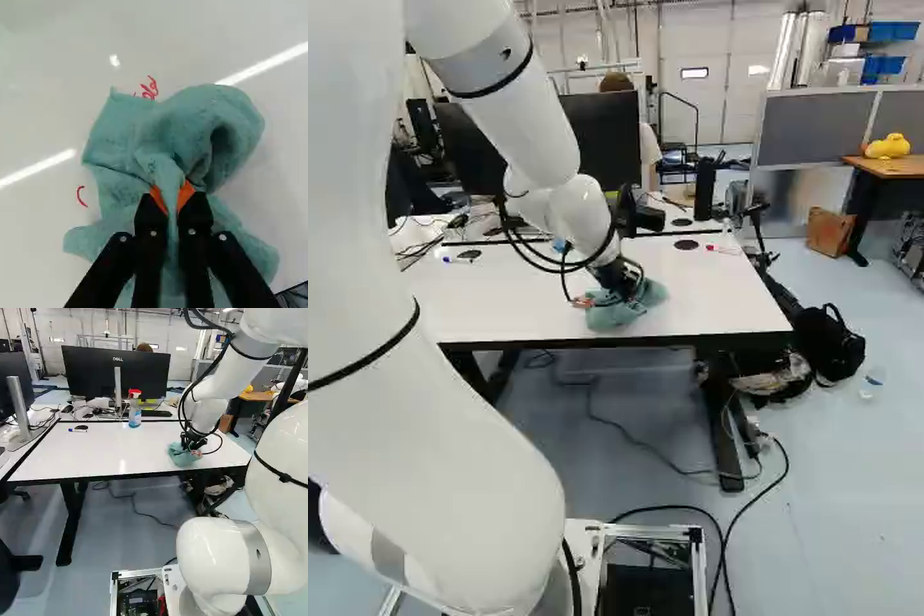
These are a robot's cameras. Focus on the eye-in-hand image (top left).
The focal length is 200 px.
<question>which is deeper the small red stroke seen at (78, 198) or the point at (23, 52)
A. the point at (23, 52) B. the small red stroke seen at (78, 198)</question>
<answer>A. the point at (23, 52)</answer>
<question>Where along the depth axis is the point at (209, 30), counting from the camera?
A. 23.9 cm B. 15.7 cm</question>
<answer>A. 23.9 cm</answer>
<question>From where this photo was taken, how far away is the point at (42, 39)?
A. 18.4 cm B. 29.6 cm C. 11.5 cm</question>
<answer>B. 29.6 cm</answer>
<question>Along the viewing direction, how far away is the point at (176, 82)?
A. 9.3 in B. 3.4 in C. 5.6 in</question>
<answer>A. 9.3 in</answer>
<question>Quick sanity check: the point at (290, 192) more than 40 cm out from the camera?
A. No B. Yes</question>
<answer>A. No</answer>
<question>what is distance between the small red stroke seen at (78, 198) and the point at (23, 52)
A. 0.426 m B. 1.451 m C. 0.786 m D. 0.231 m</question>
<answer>D. 0.231 m</answer>
